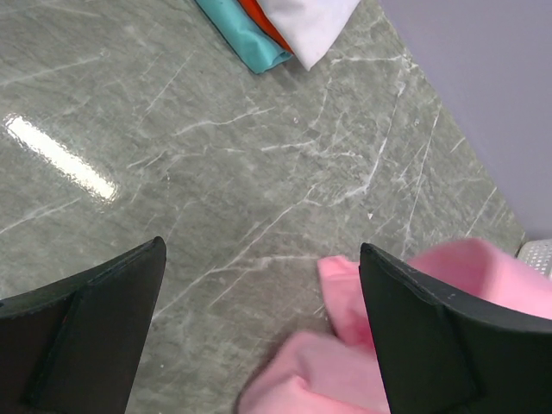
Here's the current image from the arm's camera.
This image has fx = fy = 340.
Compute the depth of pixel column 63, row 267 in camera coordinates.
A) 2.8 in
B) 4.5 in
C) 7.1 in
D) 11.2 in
D
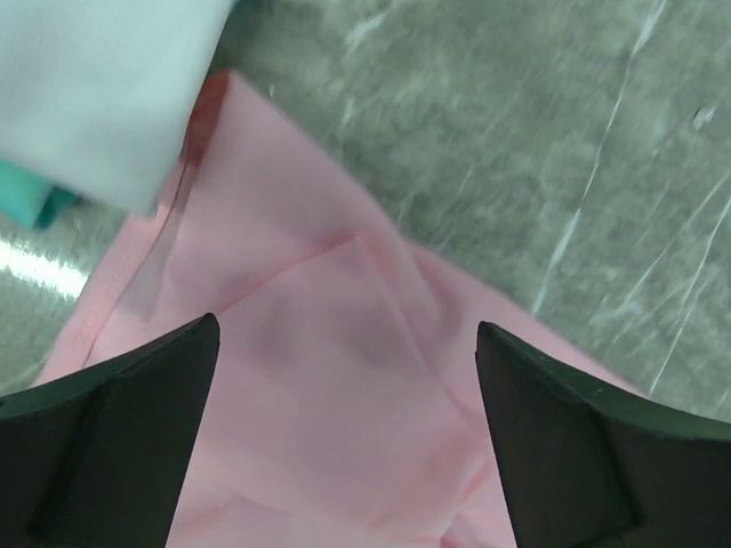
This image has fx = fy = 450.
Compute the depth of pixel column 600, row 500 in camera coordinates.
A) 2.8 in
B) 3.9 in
A
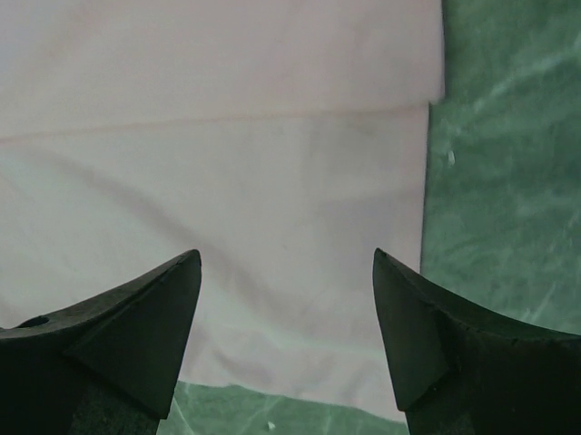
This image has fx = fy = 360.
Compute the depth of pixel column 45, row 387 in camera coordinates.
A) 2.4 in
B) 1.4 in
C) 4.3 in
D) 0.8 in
A
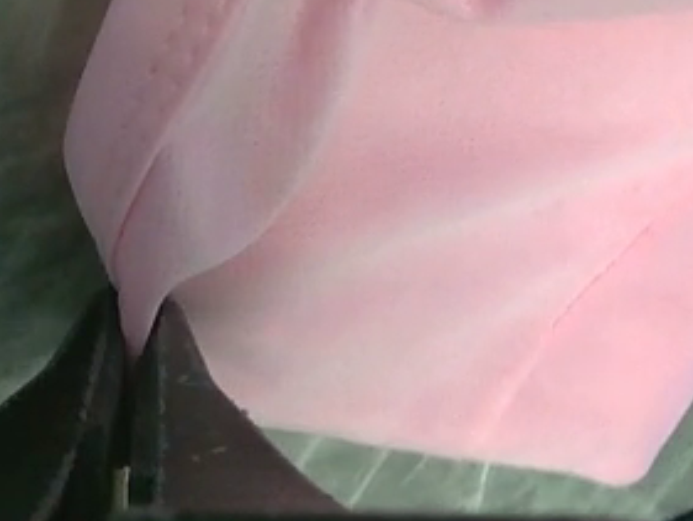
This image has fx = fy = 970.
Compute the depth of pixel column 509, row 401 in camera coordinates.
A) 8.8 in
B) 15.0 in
A
